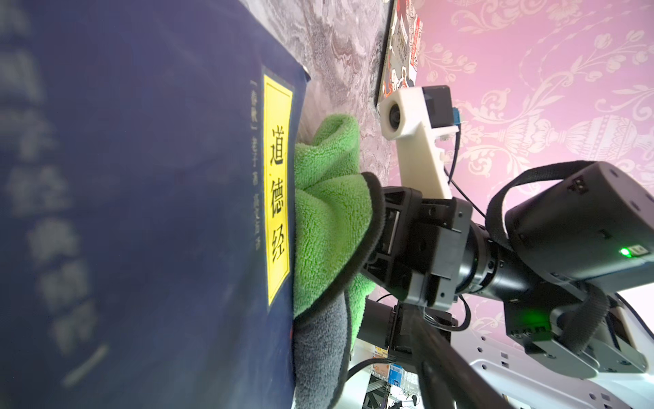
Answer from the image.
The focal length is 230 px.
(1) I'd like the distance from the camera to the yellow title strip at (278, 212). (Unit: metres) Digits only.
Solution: 0.114
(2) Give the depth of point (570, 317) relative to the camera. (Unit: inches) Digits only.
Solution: 6.5
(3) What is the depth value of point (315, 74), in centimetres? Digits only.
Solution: 18.2
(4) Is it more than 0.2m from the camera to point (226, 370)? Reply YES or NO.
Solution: NO
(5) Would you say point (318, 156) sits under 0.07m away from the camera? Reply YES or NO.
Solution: NO
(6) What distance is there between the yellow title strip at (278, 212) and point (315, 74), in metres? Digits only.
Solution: 0.121
